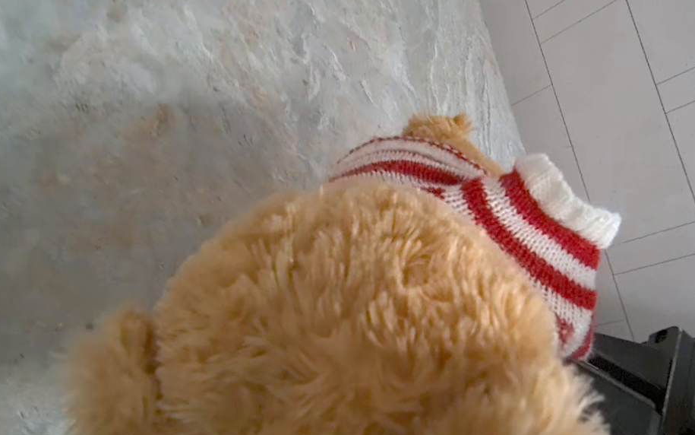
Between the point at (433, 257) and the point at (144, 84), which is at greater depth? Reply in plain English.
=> The point at (144, 84), I'd say.
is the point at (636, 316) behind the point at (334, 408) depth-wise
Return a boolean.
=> True
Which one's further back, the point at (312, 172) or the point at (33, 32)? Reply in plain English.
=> Farther: the point at (312, 172)
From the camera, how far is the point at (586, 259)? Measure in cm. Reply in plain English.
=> Around 18.7 cm.
